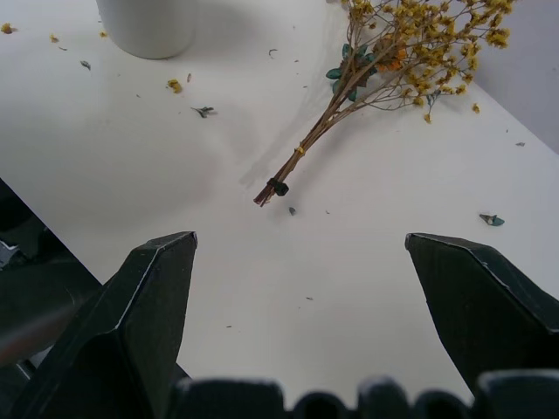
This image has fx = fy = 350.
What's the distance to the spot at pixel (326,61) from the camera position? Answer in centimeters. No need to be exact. About 34 cm.
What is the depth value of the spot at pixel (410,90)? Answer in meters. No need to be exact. About 0.35 m.
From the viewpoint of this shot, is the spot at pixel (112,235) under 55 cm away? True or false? True.
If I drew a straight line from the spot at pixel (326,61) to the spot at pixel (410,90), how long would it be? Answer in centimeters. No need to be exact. About 9 cm.
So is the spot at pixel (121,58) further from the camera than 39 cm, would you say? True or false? False.
